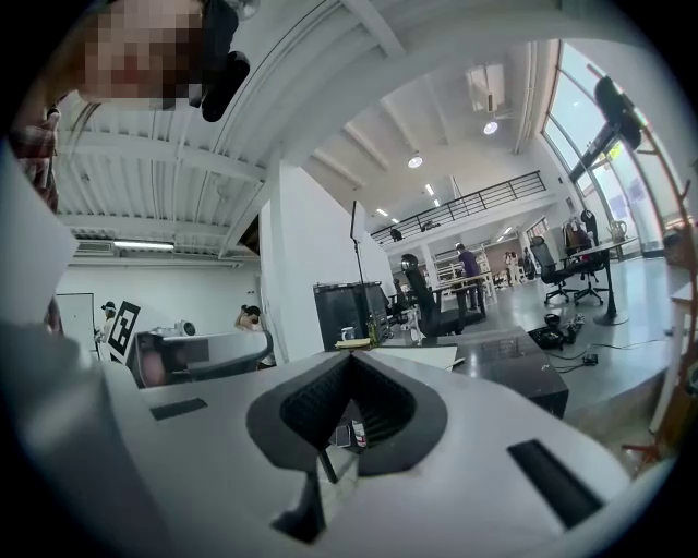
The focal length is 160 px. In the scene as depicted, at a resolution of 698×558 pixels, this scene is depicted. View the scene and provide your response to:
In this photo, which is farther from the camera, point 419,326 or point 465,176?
point 465,176

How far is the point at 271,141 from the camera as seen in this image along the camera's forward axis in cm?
140.9

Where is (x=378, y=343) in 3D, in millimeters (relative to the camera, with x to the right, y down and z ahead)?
(162, 395, 905)

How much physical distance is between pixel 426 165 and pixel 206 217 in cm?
740.0

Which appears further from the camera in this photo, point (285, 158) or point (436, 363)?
point (285, 158)

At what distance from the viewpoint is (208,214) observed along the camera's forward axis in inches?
88.54

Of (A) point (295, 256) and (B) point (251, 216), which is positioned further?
(B) point (251, 216)

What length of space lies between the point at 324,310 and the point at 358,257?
672 millimetres

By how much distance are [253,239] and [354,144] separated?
4965 millimetres

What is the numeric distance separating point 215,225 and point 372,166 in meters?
6.252

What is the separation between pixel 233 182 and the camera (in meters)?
1.808

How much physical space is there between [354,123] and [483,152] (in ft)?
15.384

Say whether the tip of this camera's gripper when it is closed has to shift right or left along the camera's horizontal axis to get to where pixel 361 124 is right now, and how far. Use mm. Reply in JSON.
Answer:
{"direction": "right", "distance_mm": 351}

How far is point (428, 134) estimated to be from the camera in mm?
4377

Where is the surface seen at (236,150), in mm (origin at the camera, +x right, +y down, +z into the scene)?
(-1293, -1406, 1377)

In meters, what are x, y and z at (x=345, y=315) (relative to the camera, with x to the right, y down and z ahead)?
(-0.065, 0.466, 1.881)

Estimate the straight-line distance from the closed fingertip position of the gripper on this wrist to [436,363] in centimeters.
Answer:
57.1

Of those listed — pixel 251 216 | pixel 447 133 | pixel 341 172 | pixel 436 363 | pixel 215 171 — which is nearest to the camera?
pixel 436 363

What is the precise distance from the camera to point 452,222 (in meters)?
5.028

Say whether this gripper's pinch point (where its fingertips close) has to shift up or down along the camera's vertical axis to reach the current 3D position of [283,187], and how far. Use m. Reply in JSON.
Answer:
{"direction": "up", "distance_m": 0.894}

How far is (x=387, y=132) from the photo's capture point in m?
4.561

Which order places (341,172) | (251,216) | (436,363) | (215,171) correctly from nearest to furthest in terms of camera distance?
(436,363)
(215,171)
(251,216)
(341,172)

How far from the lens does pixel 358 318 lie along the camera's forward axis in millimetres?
2028

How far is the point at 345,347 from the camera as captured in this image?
3.004 feet

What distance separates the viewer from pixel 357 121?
161.08 inches

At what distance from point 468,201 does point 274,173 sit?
20.552 feet

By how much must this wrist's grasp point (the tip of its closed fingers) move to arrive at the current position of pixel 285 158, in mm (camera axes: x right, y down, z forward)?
(-684, -1286, 1358)
